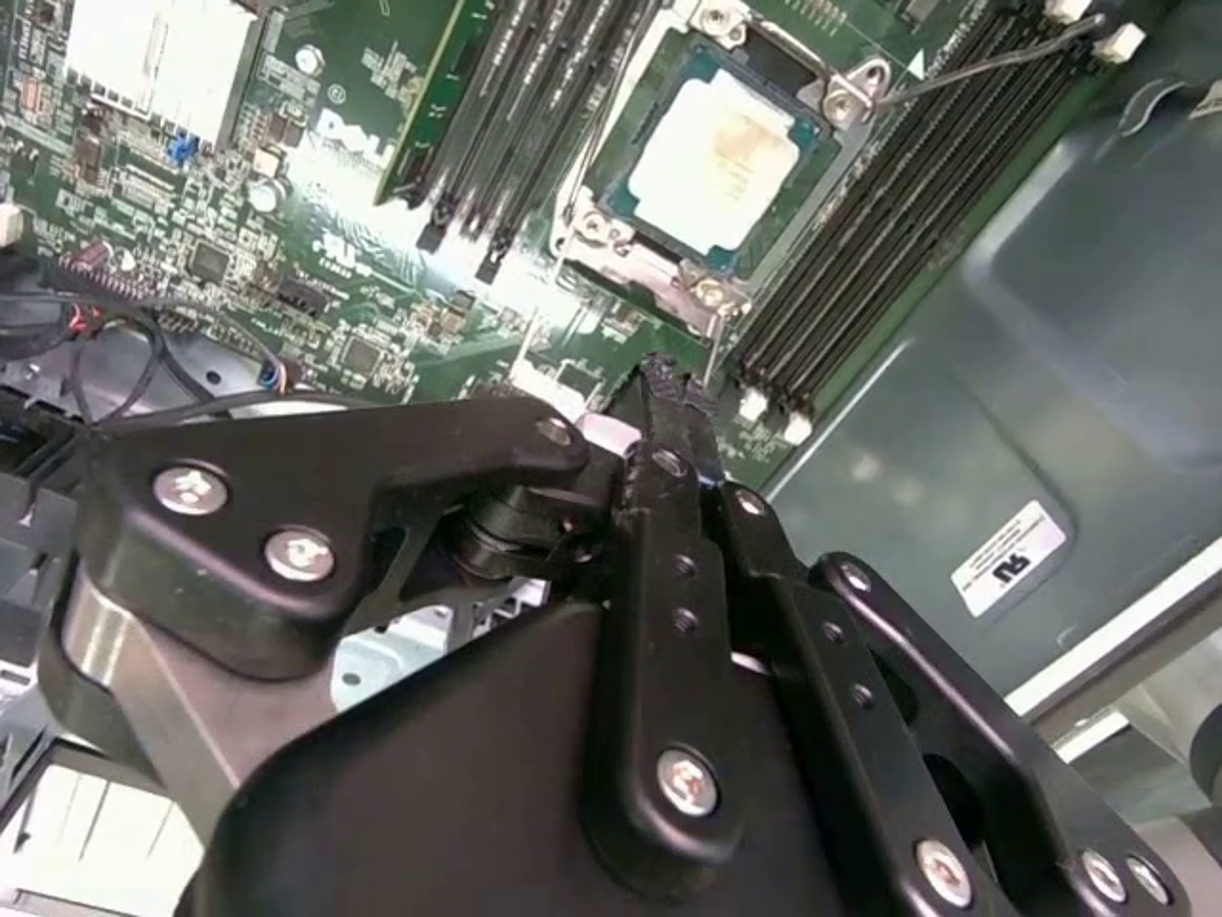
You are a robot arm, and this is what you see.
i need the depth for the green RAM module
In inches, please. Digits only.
8.1

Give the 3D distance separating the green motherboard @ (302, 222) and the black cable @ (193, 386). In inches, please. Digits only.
3.0

